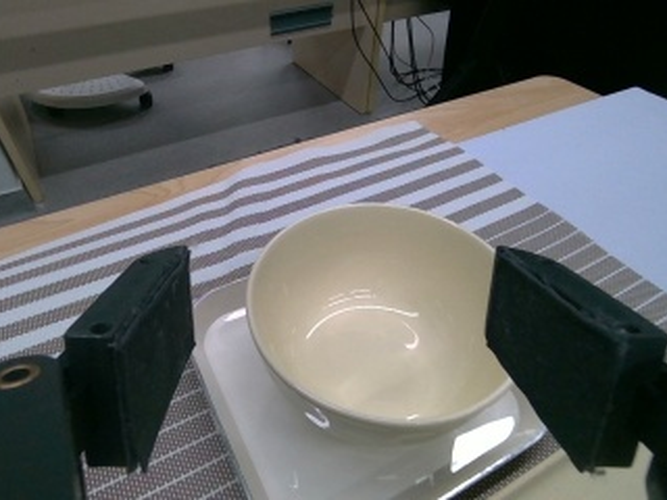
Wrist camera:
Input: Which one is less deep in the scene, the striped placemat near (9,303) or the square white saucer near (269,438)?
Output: The square white saucer
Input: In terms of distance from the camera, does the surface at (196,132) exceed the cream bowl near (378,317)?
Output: Yes
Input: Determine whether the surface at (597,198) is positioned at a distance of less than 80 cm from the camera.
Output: Yes
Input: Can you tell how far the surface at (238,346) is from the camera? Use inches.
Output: 9.7 in
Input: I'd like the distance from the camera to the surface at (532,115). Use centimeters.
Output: 49.1 cm
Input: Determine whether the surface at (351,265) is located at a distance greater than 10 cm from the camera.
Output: Yes
